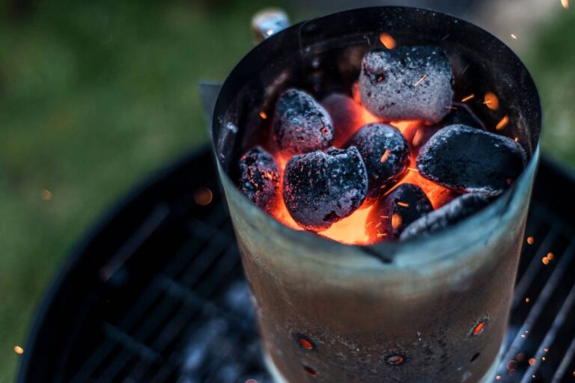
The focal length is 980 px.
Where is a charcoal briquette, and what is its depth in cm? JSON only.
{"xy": [471, 160], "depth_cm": 54.9}
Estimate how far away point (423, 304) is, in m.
0.535
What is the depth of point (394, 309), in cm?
53.4
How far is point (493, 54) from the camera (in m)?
0.574
